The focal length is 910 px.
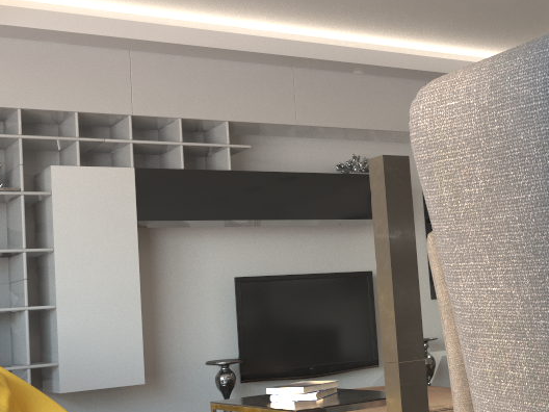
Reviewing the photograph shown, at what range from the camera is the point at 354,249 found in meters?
6.71

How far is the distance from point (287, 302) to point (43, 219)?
5.61 ft

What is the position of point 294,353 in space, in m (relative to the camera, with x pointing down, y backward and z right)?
(1.00, -6.21, 0.14)

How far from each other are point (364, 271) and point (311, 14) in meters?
2.00

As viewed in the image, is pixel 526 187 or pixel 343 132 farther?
pixel 343 132

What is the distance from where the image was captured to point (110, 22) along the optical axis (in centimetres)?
541

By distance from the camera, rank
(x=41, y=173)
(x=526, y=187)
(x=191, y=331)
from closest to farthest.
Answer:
(x=526, y=187) → (x=41, y=173) → (x=191, y=331)

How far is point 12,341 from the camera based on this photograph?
5.42m

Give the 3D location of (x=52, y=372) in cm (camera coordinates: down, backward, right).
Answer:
(95, -534, -125)

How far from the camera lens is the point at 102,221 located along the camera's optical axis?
545cm

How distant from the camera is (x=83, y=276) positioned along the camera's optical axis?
535cm

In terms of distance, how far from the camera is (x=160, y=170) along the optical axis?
18.6 feet

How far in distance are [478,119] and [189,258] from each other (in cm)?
570

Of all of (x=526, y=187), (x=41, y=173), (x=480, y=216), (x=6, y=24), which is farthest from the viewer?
(x=41, y=173)

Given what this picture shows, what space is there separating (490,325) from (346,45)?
6.00 metres

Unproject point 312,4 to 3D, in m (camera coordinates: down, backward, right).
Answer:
(-1.22, -5.55, 0.23)

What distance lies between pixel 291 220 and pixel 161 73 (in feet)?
4.11

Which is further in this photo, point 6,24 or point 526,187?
point 6,24

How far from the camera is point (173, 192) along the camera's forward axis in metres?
5.68

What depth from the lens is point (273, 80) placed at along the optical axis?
20.1ft

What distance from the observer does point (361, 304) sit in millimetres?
6515

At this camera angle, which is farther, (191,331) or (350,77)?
(350,77)

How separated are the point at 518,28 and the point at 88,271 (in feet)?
10.8
